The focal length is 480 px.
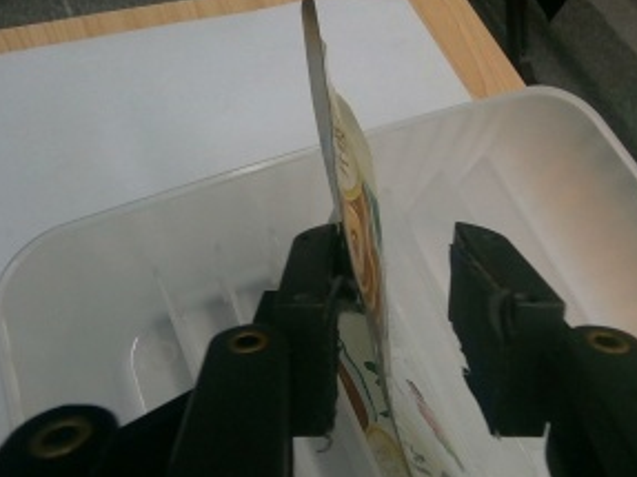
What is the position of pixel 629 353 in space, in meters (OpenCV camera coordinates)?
(0.044, 0.016, 0.064)

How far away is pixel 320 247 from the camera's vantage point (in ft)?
0.314

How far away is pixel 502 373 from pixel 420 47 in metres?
0.303

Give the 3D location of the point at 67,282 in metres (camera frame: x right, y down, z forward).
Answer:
(-0.086, 0.015, 0.172)

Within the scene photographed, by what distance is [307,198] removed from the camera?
0.647 feet

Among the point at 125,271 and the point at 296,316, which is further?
the point at 125,271

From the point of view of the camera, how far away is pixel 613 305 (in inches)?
8.32

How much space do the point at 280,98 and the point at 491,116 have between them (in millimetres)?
137

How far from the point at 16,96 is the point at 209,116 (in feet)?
0.343

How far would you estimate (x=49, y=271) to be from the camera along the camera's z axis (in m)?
0.162

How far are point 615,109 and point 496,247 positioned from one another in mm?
1380

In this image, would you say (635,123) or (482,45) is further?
(635,123)

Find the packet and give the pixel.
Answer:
(351,247)

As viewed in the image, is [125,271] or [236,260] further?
[236,260]

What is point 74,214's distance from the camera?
254mm

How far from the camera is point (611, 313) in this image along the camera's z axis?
0.213 meters

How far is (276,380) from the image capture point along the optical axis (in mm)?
64

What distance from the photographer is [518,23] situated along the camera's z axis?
1.121 m

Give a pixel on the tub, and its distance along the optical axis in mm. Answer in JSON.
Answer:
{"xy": [595, 194], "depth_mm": 207}
